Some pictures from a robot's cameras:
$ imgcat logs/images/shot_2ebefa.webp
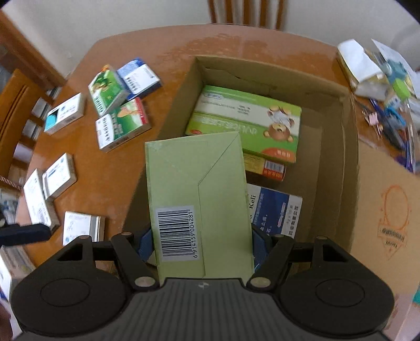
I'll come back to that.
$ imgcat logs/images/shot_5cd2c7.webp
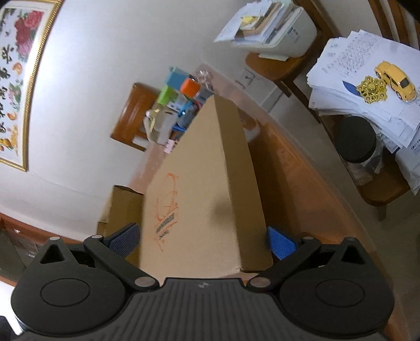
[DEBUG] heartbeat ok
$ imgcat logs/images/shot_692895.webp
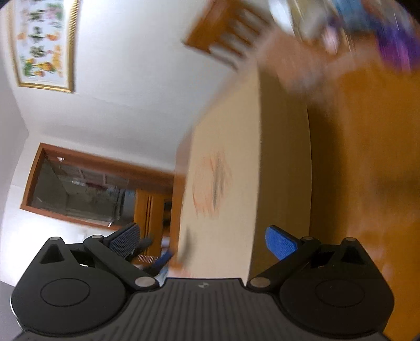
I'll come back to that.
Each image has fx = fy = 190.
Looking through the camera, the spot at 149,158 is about 224.4 cm away.
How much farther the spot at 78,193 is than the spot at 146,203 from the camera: 216.9 cm.
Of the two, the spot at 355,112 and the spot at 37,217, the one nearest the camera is the spot at 355,112.
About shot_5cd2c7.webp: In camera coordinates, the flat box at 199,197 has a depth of 17.8 cm.
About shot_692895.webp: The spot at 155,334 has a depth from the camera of 3.5 cm.
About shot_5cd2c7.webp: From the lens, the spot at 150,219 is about 30.7 cm away.
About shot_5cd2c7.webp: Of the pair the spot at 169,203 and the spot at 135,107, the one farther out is the spot at 135,107.
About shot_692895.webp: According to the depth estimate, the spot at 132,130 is 171.9 cm from the camera.
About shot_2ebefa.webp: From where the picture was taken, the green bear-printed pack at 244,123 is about 24.7 cm away.
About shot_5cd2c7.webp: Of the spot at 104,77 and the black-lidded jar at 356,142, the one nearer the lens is the black-lidded jar at 356,142.
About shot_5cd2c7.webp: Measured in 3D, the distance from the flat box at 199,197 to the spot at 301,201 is 9.1 cm.
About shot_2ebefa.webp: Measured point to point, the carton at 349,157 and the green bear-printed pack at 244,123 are 14.3 cm apart.
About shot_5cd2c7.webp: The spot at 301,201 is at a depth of 15.1 cm.
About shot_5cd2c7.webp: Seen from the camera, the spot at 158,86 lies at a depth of 104.3 cm.
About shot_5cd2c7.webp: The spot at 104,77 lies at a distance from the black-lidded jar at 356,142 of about 119.2 cm.
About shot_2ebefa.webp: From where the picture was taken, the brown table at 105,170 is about 31.3 cm away.
